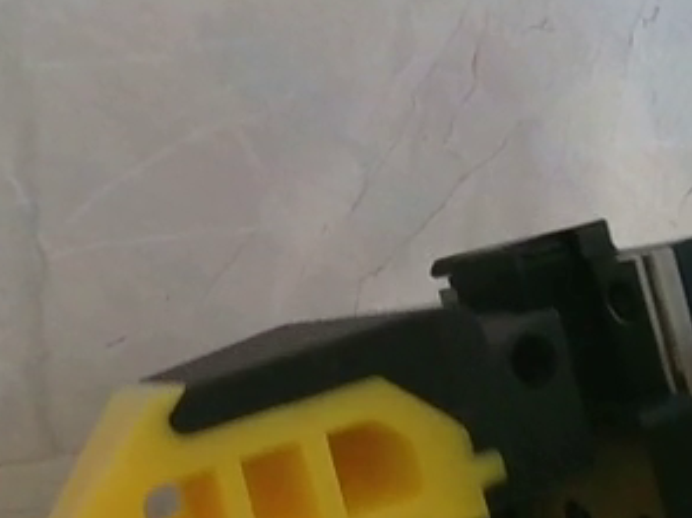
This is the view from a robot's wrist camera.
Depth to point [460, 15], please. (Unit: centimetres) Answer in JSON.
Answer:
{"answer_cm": 29.6}
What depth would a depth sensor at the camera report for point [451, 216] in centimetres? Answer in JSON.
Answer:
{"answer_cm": 27.2}
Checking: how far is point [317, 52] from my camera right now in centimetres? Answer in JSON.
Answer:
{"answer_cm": 24.4}
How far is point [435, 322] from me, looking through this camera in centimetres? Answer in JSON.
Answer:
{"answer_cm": 10.9}
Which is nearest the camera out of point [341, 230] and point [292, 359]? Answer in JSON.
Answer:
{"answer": "point [292, 359]"}
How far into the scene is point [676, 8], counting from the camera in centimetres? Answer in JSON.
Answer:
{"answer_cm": 42.1}
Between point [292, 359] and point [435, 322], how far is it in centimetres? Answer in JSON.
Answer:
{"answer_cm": 1.7}
